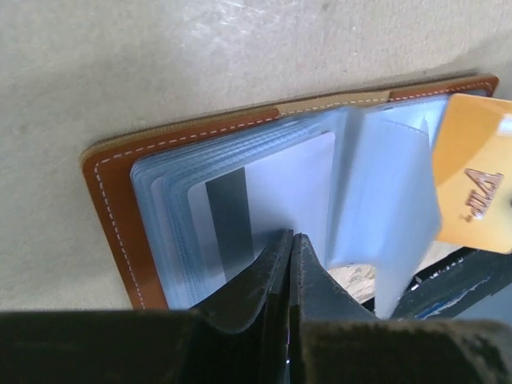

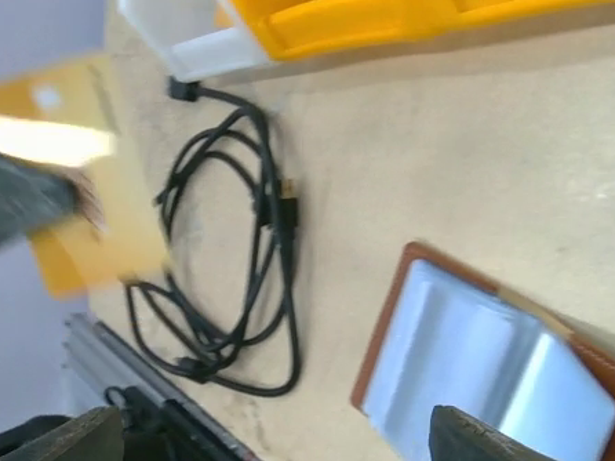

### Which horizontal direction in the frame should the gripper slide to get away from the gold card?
right

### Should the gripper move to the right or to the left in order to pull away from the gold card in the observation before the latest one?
left

